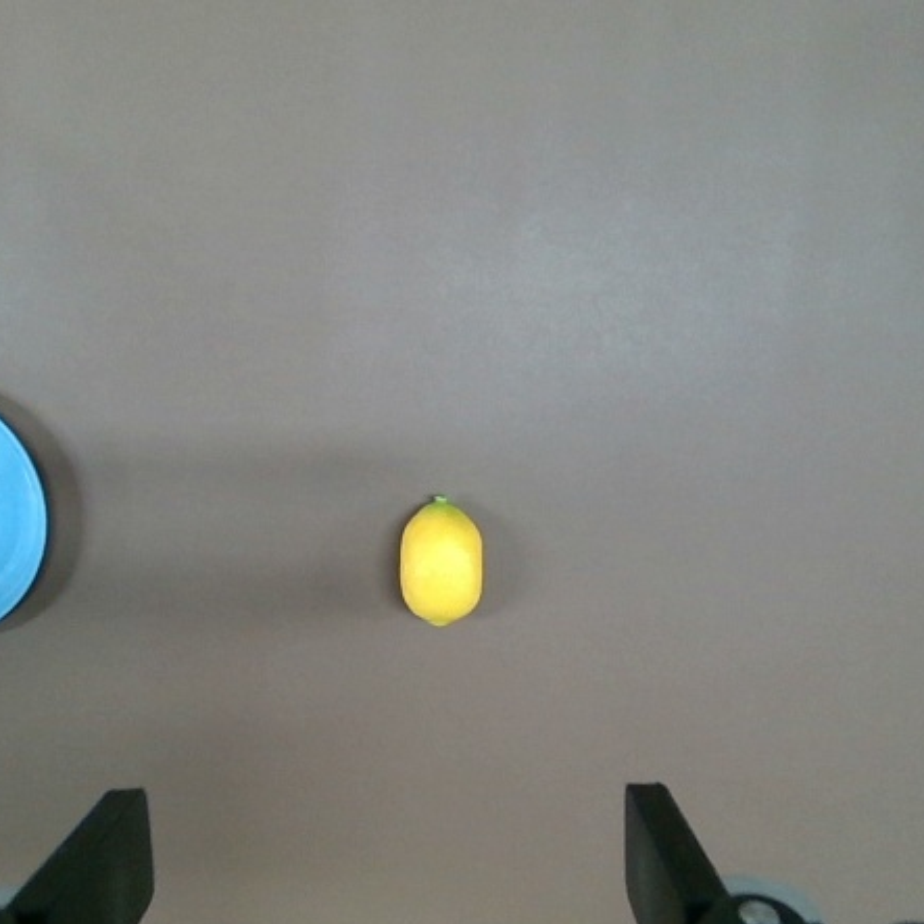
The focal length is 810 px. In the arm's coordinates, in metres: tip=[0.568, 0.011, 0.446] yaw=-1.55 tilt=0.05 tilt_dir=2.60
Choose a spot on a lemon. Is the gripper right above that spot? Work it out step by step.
Lemon: pixel (441, 541)
Going straight down, the gripper lands at: (438, 489)
Gap right in the image ≈ 0.002 m
Gap up in the image ≈ -0.029 m
Image right, in the arm's axes = (cos(yaw), sin(yaw)) = (cos(-1.55), sin(-1.55)) = (0.021, -1.000)
Image up, in the arm's axes = (-sin(yaw), cos(yaw)) = (1.000, 0.021)
Move = gap right * image right + gap up * image up = 0.002 * (0.021, -1.000) + (-0.029) * (1.000, 0.021) = (-0.029, -0.003) m
Goal = tip + move = (0.568, 0.011) + (-0.029, -0.003) = (0.539, 0.008) m
Length of the move = sqrt((-0.029)^2 + (-0.003)^2) = 0.029 m
Lined up (within 0.02 m)? 0.029 >= 0.02, so no
